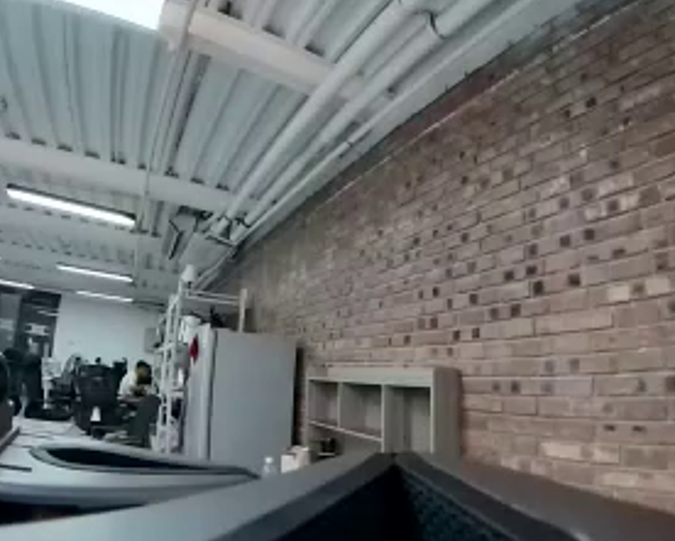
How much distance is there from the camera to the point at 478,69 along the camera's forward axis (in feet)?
4.45

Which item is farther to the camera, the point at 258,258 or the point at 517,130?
the point at 258,258

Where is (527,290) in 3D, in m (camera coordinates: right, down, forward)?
(0.562, 0.058, 1.011)

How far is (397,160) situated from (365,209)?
0.31 metres

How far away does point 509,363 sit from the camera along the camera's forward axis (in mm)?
1016

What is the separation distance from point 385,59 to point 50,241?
4.34 metres

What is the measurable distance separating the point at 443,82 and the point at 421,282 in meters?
0.89

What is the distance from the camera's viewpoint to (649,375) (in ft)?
2.18

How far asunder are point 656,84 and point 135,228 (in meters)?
3.88

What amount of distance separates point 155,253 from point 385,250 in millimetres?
3366

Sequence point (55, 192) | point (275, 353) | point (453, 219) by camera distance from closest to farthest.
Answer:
point (453, 219) < point (275, 353) < point (55, 192)

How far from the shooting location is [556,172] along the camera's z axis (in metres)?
0.98

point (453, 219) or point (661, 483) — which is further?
point (453, 219)

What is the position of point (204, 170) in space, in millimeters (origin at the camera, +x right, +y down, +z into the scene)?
(-1128, -837, 3032)

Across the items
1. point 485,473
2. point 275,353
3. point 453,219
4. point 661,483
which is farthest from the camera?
point 275,353

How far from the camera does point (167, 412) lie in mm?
2664

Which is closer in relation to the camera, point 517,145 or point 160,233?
point 517,145

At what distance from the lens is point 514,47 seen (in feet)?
3.92

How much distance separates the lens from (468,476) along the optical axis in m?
0.09

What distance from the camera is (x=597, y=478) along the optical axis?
0.71 m

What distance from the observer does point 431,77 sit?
1.38 metres

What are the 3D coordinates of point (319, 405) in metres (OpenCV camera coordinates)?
(-0.096, 0.637, 1.706)

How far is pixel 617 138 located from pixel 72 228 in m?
4.71
